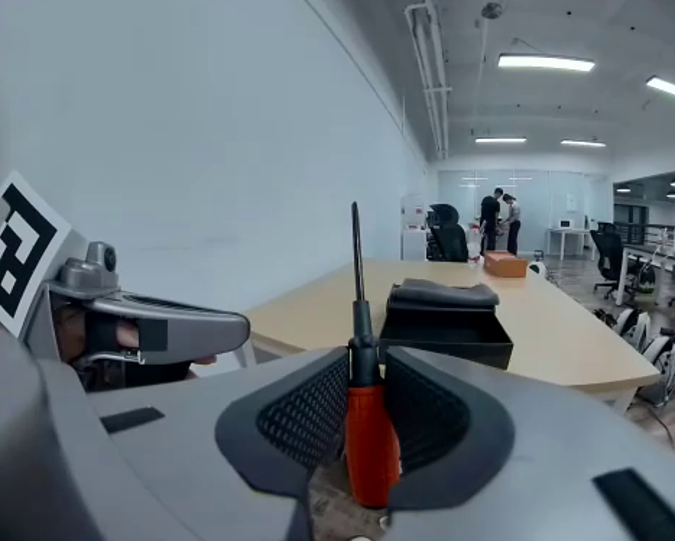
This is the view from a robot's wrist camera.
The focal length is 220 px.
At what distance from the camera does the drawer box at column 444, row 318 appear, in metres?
0.455 m
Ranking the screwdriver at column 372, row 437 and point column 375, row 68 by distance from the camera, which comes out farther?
point column 375, row 68
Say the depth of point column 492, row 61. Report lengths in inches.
71.7 in
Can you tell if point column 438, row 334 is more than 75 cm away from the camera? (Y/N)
N
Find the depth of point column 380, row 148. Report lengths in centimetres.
171.4 cm
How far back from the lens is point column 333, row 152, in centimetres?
107.8 cm
